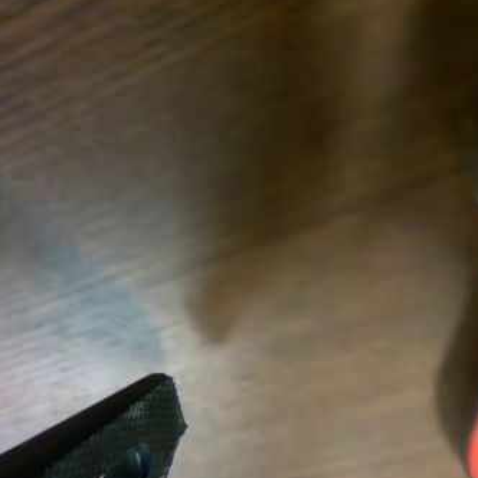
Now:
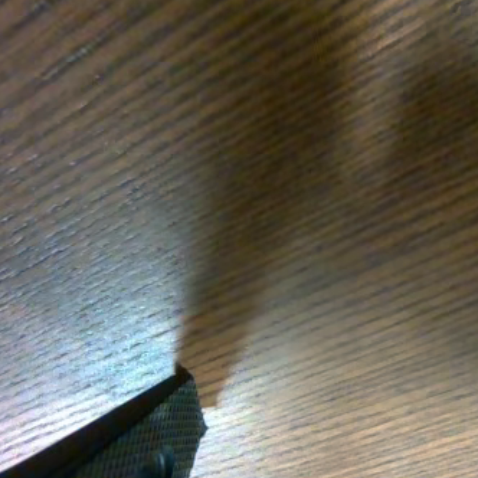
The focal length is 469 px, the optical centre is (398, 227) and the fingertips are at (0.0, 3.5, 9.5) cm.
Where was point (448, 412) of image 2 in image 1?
[389, 371]
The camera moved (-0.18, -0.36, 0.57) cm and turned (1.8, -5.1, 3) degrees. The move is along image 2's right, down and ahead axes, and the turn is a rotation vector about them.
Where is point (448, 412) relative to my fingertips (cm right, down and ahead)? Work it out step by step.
Match in image 1: (389, 371)
Lens distortion: small
With the camera's turn undone = (389, 371) rotated by (-1.8, 5.1, -3) degrees = (439, 387)
Disparity in y = 387 - 412 = -25 px
Pixels from centre = 387 - 227 = 160 px
Depth = (focal length * move down - pixels from centre * move ahead) / disparity = (469 * (-0.36) - 160 * 0.57) / (-25) = (-168.84 - 91.2) / (-25) = -260.04 / (-25) = 10.4 cm
Right of the camera = (x - centre x) * depth / focal length = (448 - 398) * 10.4 / 469 = 1.1 cm
Down from the camera = (y - centre y) * depth / focal length = (412 - 227) * 10.4 / 469 = 4.1 cm
Offset = (right, down, depth) - fingertips = (1.1, 4.1, 10.4) - (0.0, 3.5, 9.5) = (1.1, 0.6, 0.9) cm
Between the fingers? maybe
